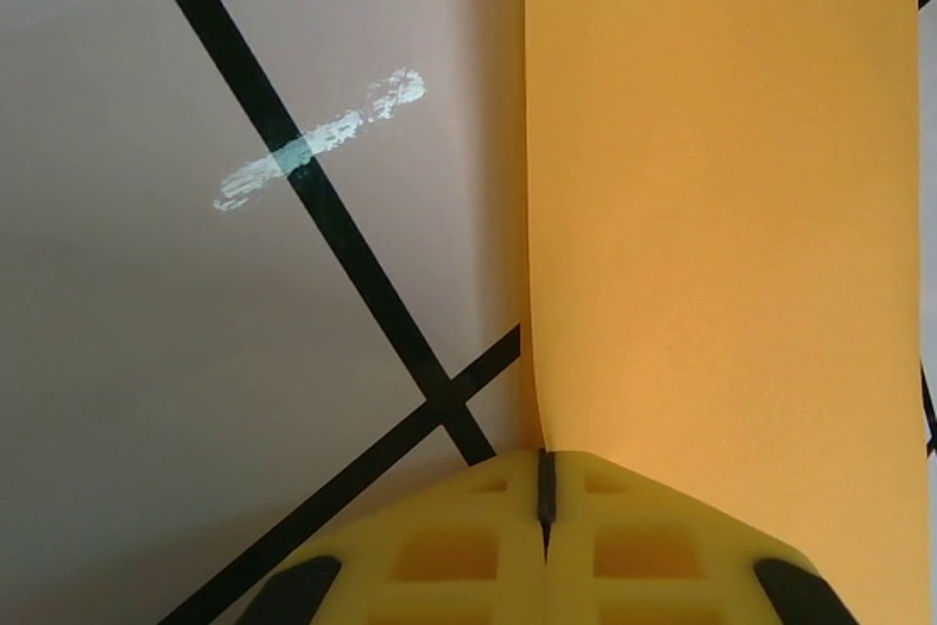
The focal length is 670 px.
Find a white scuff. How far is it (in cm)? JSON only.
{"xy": [402, 88], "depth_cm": 8.0}
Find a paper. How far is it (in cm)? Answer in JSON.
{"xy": [721, 88], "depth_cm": 11.0}
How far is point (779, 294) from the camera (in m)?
0.123
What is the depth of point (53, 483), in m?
0.063
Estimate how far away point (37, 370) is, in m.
0.061
